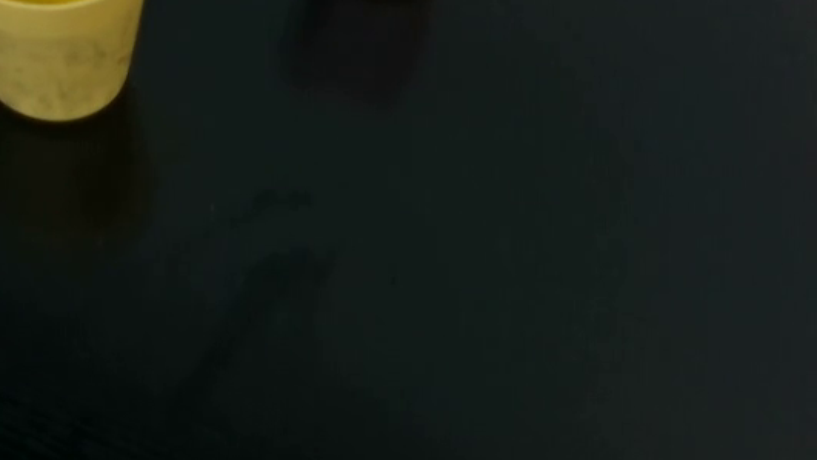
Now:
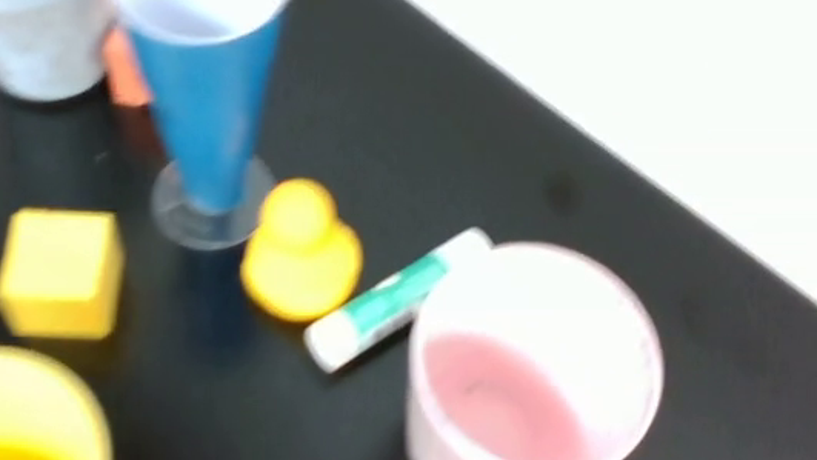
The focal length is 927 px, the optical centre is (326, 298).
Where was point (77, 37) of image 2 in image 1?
out of view
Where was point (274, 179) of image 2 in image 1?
out of view
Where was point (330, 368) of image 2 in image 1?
out of view
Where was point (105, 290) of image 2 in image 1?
out of view
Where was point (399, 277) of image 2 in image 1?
out of view
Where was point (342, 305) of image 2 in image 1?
out of view
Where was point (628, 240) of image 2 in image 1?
out of view
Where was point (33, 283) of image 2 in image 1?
out of view
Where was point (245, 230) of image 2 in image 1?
out of view
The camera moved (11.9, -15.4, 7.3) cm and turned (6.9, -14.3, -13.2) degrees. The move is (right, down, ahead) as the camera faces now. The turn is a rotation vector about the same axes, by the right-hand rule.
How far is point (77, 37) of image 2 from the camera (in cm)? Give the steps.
In image 1: out of view, so can't triangulate
Depth by eye ≈ 43.1 cm
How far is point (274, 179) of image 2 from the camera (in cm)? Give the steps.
In image 1: out of view, so can't triangulate
Depth by eye ≈ 43.8 cm
